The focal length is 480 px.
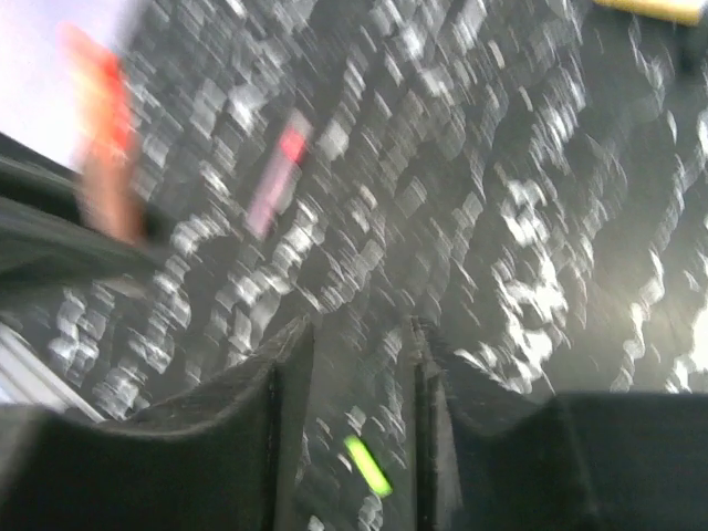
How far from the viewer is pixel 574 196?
33.3cm

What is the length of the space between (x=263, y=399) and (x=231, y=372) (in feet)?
0.040

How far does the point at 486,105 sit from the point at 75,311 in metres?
0.520

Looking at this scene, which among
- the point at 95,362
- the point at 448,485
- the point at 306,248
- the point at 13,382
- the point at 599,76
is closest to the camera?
the point at 448,485

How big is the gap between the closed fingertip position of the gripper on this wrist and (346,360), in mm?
257

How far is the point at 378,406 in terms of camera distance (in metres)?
0.377

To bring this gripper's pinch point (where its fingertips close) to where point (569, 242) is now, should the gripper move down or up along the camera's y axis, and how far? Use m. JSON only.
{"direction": "up", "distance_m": 0.035}

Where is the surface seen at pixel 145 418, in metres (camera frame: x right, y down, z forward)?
(-0.031, 0.023, 0.074)

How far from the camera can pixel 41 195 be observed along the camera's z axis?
166mm

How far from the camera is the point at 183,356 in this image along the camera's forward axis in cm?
49.1

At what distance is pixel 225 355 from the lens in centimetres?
46.4

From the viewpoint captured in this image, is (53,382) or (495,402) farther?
(53,382)

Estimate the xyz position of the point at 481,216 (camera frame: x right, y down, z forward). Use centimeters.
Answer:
(9.9, -3.8, 36.4)

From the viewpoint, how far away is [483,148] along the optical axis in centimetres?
37.3

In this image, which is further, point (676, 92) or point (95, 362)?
point (95, 362)

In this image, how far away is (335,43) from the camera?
0.469 meters

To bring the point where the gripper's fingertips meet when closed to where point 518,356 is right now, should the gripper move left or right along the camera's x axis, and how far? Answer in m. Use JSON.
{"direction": "right", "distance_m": 0.115}

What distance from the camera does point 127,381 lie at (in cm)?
52.4

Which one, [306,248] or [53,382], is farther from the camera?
[53,382]

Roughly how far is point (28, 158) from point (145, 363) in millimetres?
393

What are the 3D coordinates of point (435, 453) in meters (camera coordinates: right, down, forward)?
(0.015, 0.034, 0.085)

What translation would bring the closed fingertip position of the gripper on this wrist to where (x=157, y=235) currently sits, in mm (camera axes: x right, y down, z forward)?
(-72, -30, 30)

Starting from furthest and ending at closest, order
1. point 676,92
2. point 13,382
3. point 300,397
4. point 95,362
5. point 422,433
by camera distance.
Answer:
point 13,382 > point 95,362 > point 676,92 > point 300,397 > point 422,433

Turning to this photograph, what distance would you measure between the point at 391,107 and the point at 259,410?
37.8cm

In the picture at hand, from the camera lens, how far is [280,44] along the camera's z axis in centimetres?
50.6

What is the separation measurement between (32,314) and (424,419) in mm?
685

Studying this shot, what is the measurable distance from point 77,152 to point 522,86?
1.912 feet
